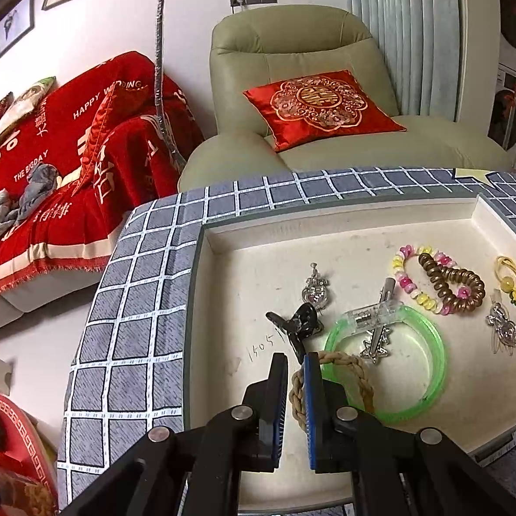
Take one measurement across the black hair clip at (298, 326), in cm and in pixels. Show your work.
Physical span: about 2.2 cm
Edges: (287, 335), (317, 314)
Apparent span = sqrt((317 - 287)^2 + (335 - 314)^2) = 37 px
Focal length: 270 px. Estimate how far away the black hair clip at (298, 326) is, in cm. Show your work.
Distance from the camera = focal length * physical span / apparent span = 270 * 2.2 / 37 = 16.1 cm
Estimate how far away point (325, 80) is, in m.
0.716
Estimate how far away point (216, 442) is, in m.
0.062
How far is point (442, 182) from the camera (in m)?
0.318
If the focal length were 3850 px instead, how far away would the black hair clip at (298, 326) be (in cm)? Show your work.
Distance from the camera = focal length * physical span / apparent span = 3850 * 2.2 / 37 = 228.9 cm
